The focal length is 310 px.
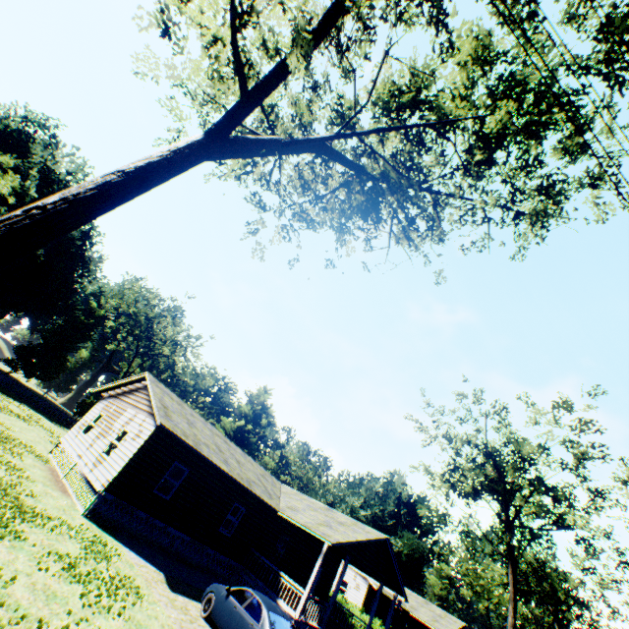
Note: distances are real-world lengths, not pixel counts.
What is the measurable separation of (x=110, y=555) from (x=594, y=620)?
6142 centimetres

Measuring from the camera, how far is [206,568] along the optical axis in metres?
18.7

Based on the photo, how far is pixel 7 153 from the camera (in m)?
53.2

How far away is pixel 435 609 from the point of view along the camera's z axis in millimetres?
40094

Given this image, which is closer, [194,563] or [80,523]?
[80,523]

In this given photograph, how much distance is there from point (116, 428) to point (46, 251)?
1882 inches

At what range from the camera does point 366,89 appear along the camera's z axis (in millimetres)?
11305

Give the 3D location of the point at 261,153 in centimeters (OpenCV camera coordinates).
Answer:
(-130, -397, 776)

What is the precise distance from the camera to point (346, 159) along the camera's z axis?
36.3ft

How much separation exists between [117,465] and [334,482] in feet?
230

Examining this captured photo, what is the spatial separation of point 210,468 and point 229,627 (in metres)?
8.15

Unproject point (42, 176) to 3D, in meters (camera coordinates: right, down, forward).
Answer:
(-50.66, -25.74, 58.62)

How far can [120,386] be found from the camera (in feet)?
73.0

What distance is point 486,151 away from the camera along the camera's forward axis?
9266 mm

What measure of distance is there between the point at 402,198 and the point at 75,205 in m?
10.4

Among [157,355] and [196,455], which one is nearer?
[196,455]

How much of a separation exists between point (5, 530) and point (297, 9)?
14790mm

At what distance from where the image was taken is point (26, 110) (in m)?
56.7

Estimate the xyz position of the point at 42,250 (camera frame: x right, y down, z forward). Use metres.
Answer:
(-38.83, -9.20, 44.94)

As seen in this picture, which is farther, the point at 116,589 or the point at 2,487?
the point at 2,487

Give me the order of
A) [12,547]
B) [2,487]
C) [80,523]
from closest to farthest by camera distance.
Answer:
[12,547]
[2,487]
[80,523]

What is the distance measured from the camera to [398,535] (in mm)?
54344

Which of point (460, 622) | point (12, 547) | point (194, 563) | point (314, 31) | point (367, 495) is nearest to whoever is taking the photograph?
point (314, 31)
